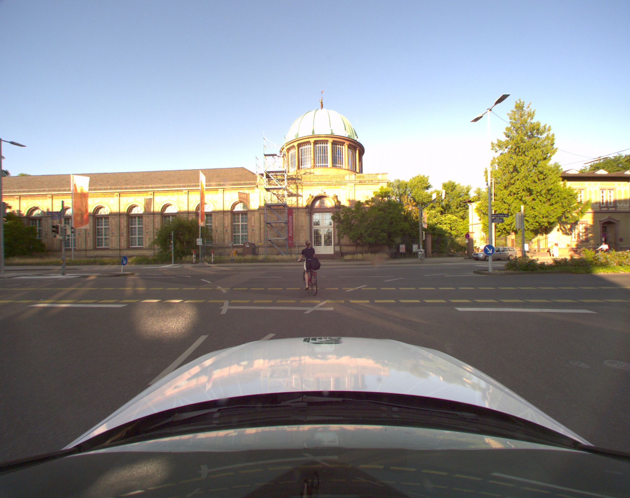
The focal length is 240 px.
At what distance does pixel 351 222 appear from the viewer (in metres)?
29.6

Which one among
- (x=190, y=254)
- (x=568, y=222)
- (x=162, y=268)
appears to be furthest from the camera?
(x=568, y=222)

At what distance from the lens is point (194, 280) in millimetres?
11677

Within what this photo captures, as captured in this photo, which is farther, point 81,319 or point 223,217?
point 223,217

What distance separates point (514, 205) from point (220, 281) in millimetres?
33442

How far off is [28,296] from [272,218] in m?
22.7

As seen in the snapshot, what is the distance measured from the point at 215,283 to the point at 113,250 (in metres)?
31.7

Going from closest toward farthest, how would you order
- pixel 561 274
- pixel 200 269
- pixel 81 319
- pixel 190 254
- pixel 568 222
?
1. pixel 81 319
2. pixel 561 274
3. pixel 200 269
4. pixel 190 254
5. pixel 568 222

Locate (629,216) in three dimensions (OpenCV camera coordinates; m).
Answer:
(41.49, -4.06, 31.53)

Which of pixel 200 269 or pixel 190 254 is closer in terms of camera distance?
pixel 200 269

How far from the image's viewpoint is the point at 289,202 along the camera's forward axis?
2988 centimetres

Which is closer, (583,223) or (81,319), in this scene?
(81,319)

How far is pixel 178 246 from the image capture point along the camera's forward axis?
27.7 m

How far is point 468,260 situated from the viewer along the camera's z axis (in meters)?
24.7

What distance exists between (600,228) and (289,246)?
40.8m

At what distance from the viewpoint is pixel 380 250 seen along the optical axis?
29453mm

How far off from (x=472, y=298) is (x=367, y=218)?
20.6 metres

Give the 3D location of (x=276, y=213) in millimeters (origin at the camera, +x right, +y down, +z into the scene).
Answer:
(-5256, -4069, 28635)

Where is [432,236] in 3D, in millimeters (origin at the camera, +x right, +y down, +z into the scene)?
(14355, -1389, 30049)

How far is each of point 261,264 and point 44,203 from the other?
35.2 metres

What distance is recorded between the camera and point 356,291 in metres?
8.12

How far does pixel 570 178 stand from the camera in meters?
30.8

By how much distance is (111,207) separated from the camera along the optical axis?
3227 cm
